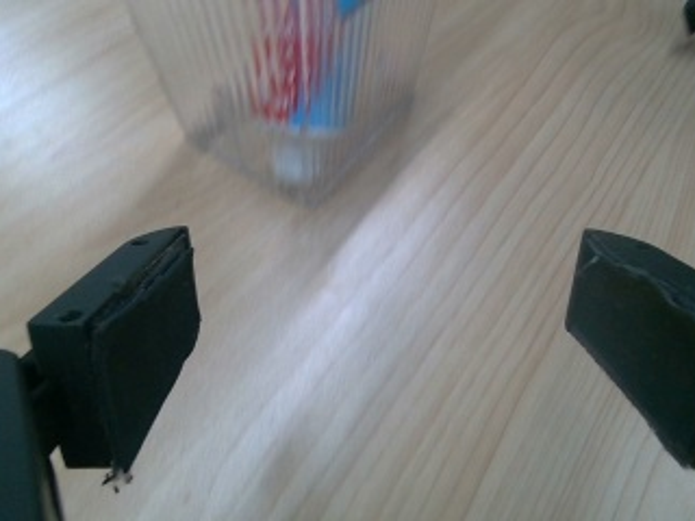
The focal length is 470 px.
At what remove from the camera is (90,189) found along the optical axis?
219 mm

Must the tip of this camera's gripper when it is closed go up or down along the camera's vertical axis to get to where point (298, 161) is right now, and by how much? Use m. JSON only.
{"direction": "up", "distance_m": 0.044}

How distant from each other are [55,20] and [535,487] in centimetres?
34.7

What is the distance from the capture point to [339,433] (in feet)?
0.548

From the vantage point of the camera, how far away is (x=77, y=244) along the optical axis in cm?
20.4

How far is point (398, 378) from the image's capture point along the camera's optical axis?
177 millimetres

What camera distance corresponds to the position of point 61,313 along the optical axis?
68mm

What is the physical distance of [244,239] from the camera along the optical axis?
20.7cm

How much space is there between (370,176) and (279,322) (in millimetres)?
84

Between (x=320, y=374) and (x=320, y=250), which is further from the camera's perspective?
(x=320, y=250)

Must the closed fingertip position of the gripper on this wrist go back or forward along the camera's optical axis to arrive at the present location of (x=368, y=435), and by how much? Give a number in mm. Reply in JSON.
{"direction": "forward", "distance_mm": 55}

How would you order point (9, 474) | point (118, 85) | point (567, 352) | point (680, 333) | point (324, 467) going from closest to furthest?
point (9, 474) → point (680, 333) → point (324, 467) → point (567, 352) → point (118, 85)

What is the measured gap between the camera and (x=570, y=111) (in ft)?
0.827

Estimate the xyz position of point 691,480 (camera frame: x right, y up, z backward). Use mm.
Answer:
(120, -77, -161)

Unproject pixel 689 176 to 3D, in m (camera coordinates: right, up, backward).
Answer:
(0.171, 0.042, -0.231)

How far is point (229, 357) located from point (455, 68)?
201 millimetres

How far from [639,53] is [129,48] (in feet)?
0.988

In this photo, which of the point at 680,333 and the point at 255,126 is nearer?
the point at 680,333

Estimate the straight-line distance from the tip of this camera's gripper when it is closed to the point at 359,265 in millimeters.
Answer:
90

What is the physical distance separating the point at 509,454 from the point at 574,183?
0.134 m

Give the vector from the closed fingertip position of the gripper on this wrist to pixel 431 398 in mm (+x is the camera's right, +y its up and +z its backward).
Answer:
(19, -49, -62)

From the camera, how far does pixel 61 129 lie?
0.237m

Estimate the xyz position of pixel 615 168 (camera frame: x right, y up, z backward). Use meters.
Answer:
(0.134, 0.046, -0.233)

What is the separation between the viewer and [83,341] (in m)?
0.066

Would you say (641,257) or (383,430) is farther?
(383,430)

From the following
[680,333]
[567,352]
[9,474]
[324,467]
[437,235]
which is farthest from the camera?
[437,235]

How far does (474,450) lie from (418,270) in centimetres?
7.4
